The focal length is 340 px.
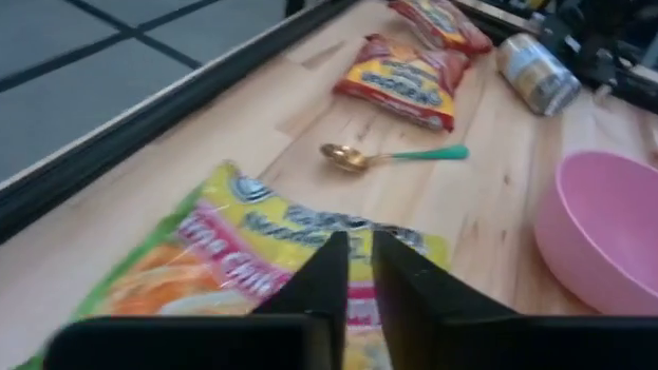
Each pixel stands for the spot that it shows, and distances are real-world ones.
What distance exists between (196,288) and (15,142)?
1.58 metres

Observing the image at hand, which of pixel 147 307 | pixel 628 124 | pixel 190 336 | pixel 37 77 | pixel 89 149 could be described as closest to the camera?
pixel 190 336

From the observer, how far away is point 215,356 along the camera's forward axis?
0.117ft

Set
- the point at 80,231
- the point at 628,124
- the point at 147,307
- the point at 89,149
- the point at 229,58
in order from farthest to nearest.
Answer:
the point at 628,124, the point at 229,58, the point at 89,149, the point at 80,231, the point at 147,307

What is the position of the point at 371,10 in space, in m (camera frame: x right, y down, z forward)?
(0.070, -0.288, 0.560)

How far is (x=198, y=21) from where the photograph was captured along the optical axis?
2110 millimetres

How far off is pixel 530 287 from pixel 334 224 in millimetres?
170

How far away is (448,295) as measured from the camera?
0.06 meters

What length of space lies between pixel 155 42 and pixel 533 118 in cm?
202.7

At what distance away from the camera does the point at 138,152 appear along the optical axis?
28.8cm

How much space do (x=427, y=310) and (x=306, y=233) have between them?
20.4 cm

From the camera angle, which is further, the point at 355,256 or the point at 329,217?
the point at 329,217

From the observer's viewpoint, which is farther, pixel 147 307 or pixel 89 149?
pixel 89 149

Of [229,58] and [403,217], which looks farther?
[229,58]

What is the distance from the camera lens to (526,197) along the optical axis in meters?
0.34

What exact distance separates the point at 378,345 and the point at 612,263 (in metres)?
0.16

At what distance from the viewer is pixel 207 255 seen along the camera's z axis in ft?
0.78

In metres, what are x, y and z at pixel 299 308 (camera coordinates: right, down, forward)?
(-0.005, 0.022, 0.060)

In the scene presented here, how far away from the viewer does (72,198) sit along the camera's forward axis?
0.819 ft

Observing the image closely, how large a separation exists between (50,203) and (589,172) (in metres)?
0.44

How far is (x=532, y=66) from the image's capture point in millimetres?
442

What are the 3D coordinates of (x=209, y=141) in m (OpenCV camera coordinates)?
(-0.108, -0.039, 0.310)

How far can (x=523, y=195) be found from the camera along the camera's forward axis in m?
0.34
